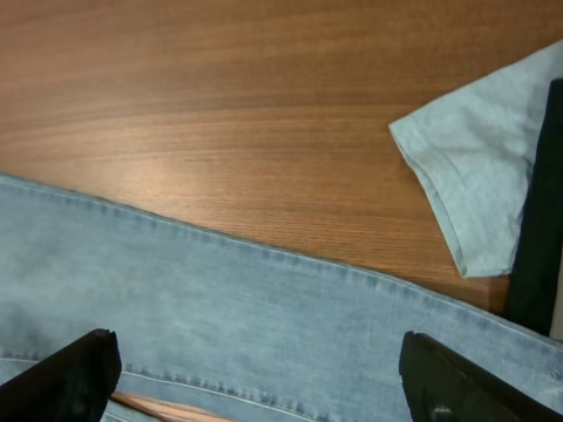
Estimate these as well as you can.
Query: From this vantage point, how far off is the point at <100, 402>?
Result: Around 8 cm.
Query: Could you estimate how far the point at <508, 295> is from the camera?
Result: Estimated at 30 cm.
Query: What's the length of the vector from the point at <100, 402> to the point at <508, 295>?
Result: I'd say 31 cm.
